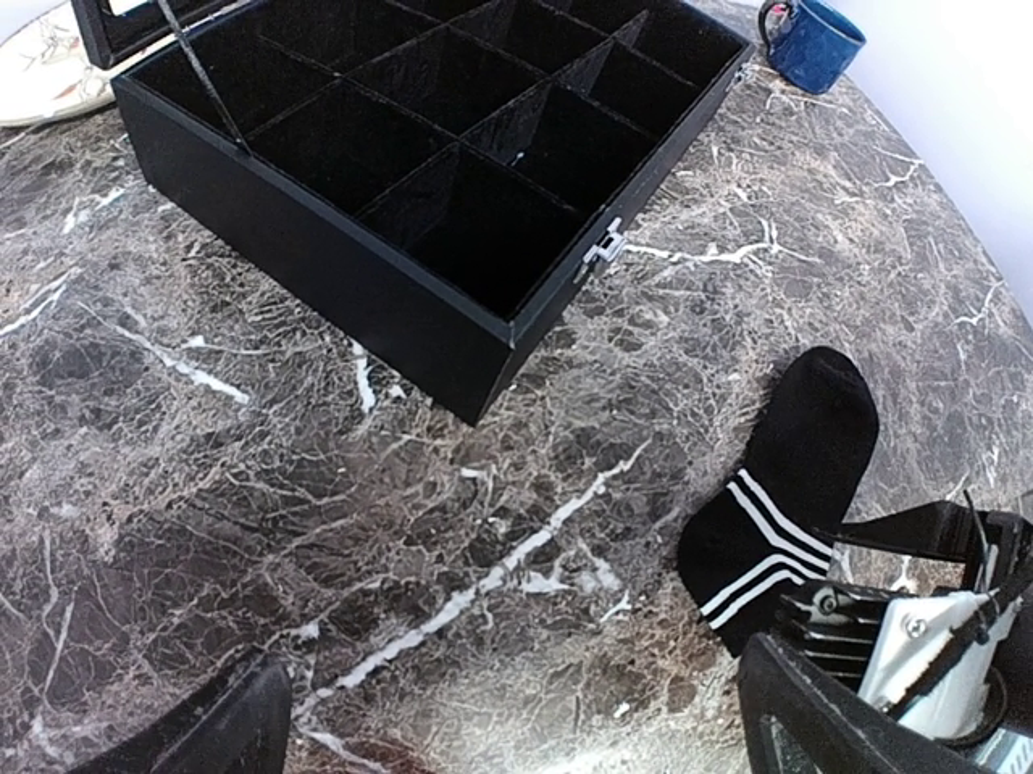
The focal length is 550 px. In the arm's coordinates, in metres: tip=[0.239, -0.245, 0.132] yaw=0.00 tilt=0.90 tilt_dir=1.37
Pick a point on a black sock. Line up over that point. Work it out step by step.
Black sock: at (751, 547)
Where the gripper would land: (441, 660)
Error right in the picture ≈ 0.146 m
Error up in the picture ≈ 0.045 m
Picture right, in the arm's axes = (cos(yaw), sin(yaw)) = (cos(0.00), sin(0.00)) = (1.000, 0.000)
Picture up, in the arm's axes = (-sin(yaw), cos(yaw)) = (0.000, 1.000)
Move = error right × picture right + error up × picture up = 0.146 × (1.000, 0.000) + 0.045 × (0.000, 1.000) = (0.146, 0.045) m
New position = tip + move = (0.239, -0.245) + (0.146, 0.045) = (0.385, -0.200) m
Length of the move = √(0.146² + 0.045²) = 0.153 m
Already lined up (within 0.02 m)? 0.153 ≥ 0.02, so no
